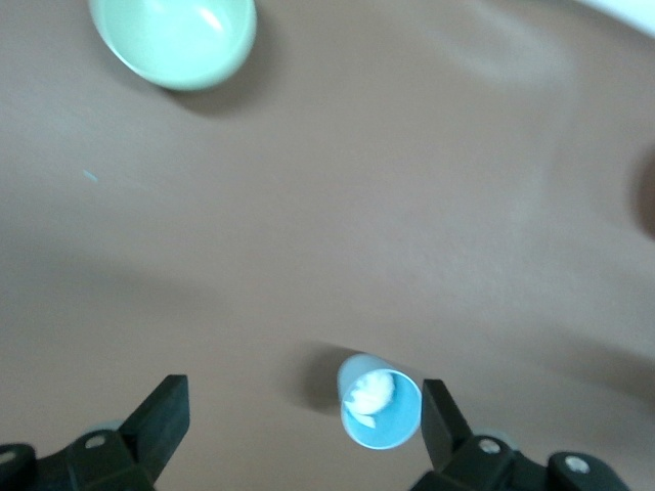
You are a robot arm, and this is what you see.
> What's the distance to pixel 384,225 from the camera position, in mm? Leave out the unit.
441
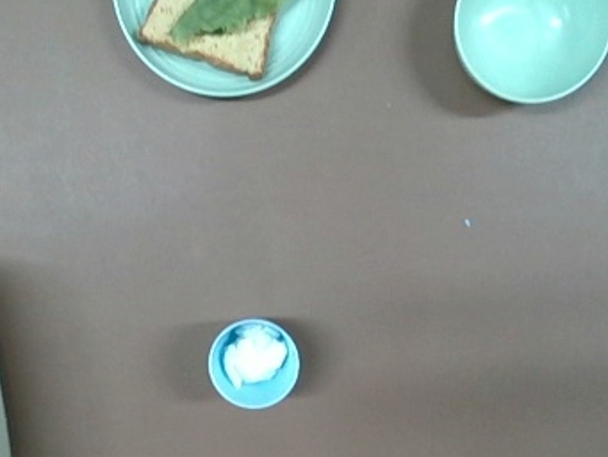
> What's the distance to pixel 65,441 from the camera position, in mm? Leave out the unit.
651
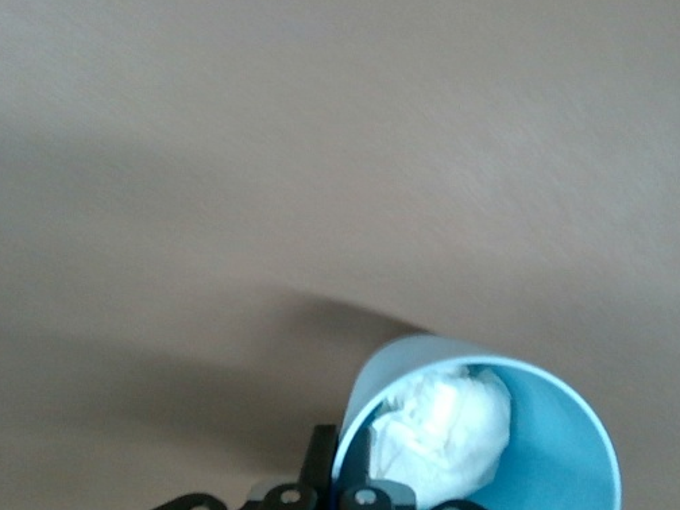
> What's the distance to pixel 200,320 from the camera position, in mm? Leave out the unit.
194
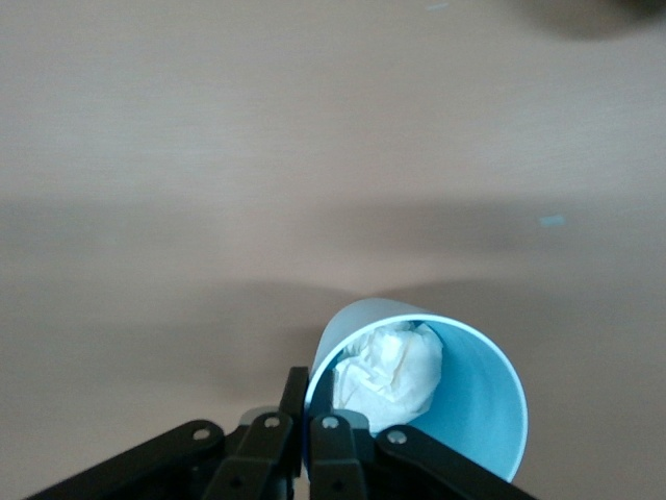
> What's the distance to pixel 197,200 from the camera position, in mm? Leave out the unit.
226
